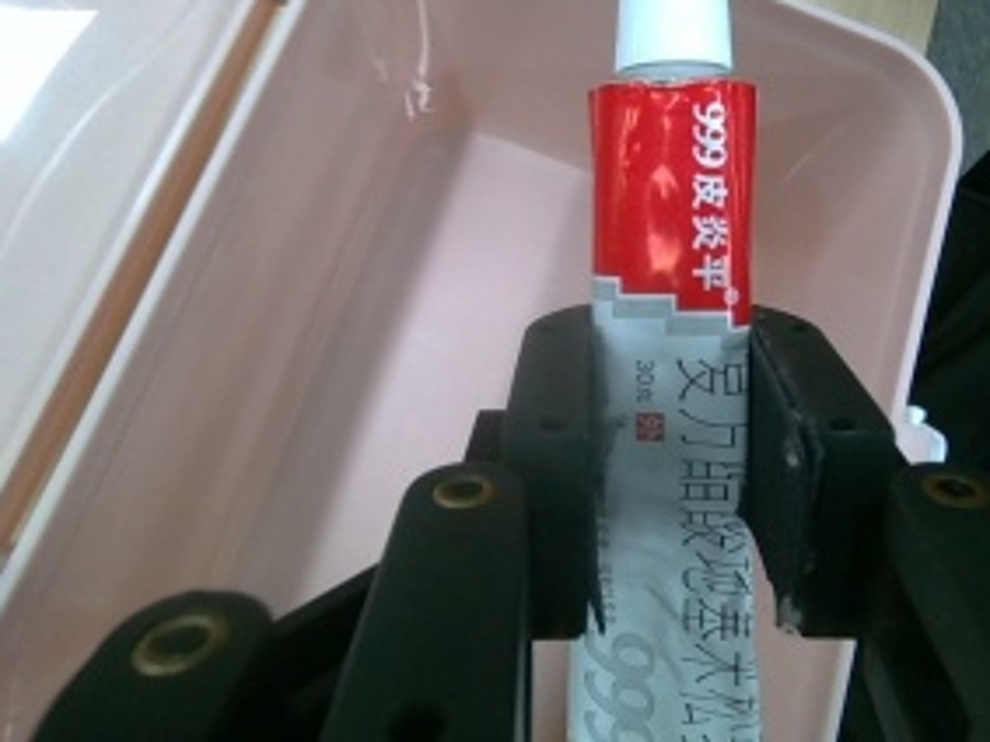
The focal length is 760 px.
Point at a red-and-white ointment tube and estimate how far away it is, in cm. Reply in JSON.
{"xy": [662, 684], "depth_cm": 9.6}
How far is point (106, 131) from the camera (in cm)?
26.5
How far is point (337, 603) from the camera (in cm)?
6.9
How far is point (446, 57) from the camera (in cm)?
25.6
